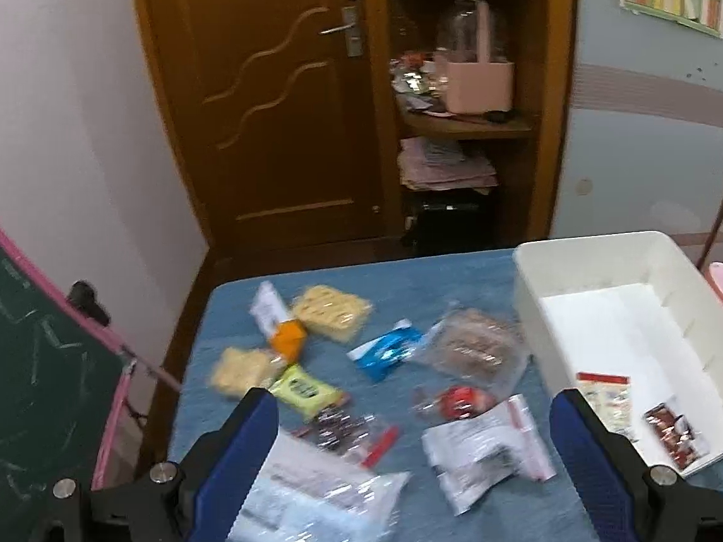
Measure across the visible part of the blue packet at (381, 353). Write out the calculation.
True span ≈ 8.5 cm
Edge pixels: (360, 370), (417, 328)
Span in pixels = √((417 - 360)² + (370 - 328)²) = 71 px
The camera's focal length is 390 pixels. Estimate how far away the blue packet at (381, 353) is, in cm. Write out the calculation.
Distance = focal length × true span / span in pixels = 390 × 8.5 / 71 = 46.7 cm
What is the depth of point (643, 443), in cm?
34.1
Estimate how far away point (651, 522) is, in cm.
5.6
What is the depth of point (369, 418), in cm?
39.2
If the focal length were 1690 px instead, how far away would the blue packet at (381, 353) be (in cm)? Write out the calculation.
Distance = focal length × true span / span in pixels = 1690 × 8.5 / 71 = 202.3 cm
